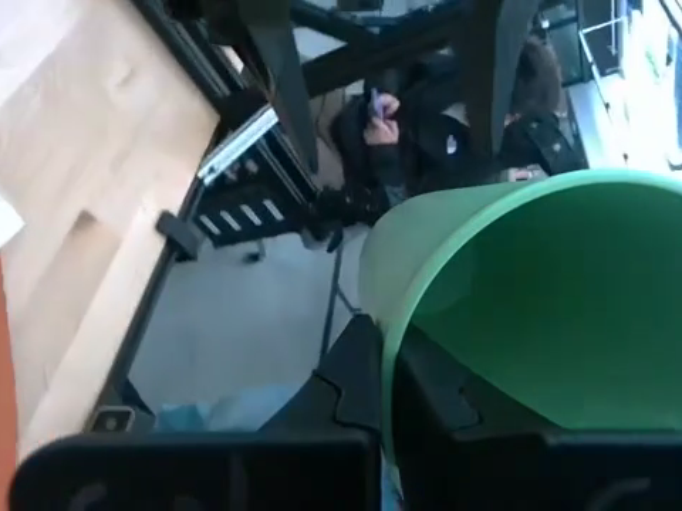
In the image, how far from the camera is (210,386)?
1.705m

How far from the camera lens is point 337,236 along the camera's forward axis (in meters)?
0.804

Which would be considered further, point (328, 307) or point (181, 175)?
point (328, 307)

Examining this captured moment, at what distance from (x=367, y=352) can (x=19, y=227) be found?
14.70 inches

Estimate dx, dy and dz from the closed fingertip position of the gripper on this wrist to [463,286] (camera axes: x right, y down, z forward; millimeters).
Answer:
(38, -8, 69)

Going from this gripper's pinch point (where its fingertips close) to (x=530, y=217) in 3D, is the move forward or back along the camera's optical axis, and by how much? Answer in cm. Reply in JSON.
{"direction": "forward", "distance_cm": 3.9}

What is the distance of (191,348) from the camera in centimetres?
165.8

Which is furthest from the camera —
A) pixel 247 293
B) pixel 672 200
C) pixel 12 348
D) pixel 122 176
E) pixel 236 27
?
pixel 247 293

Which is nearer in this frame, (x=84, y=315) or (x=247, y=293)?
(x=84, y=315)

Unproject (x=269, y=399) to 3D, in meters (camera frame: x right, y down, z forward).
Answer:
(-0.174, 0.349, 1.105)

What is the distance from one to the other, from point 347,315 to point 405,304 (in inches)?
110.81

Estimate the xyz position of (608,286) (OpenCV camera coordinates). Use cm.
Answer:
(7.8, 0.9, 13.4)

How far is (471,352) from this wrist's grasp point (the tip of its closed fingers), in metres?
0.071

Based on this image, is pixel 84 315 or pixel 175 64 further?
pixel 175 64

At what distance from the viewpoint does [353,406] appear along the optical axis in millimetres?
64

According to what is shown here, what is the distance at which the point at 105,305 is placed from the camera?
0.412 m

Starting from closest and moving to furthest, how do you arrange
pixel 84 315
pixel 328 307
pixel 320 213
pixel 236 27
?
pixel 236 27
pixel 84 315
pixel 320 213
pixel 328 307

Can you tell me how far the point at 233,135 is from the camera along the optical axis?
1.851 feet

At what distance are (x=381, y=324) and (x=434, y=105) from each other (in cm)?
143.6

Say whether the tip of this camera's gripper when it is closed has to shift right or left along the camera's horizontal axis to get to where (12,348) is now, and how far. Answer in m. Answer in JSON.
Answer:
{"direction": "left", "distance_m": 0.254}

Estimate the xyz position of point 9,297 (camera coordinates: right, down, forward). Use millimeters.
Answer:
(-249, 31, 339)

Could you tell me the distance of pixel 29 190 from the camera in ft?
1.206

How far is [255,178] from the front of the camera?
27.69 inches

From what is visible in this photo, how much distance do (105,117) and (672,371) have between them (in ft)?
1.603

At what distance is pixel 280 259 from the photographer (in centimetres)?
232.2

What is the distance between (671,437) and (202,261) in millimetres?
1860

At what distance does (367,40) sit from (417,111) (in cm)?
96.9
